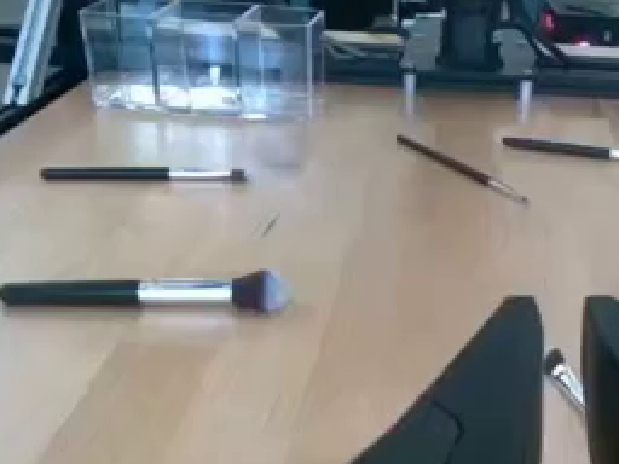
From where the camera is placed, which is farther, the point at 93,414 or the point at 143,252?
the point at 143,252

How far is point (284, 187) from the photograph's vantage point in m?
0.547

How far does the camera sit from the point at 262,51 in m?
0.668

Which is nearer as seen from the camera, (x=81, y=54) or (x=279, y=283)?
(x=279, y=283)

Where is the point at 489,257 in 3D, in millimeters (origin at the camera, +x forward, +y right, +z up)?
(449, 106, -15)

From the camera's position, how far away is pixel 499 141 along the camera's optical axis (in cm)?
61.0

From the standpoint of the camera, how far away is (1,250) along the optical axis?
47.7cm

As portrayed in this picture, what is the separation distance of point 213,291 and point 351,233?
0.344 feet

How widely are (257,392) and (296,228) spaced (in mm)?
159

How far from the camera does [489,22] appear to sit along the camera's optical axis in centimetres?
69.7

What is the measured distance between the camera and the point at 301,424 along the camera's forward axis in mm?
332

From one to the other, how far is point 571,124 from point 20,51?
0.470 m

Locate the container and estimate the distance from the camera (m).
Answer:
(204, 51), 0.671 m

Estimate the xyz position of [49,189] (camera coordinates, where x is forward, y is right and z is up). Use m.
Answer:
(0.550, -0.164, 0.028)

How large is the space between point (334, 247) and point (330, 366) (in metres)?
0.115

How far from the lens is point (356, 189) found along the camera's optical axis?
0.540 meters

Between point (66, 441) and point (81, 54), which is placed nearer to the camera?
point (66, 441)

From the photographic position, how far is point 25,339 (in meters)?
0.395
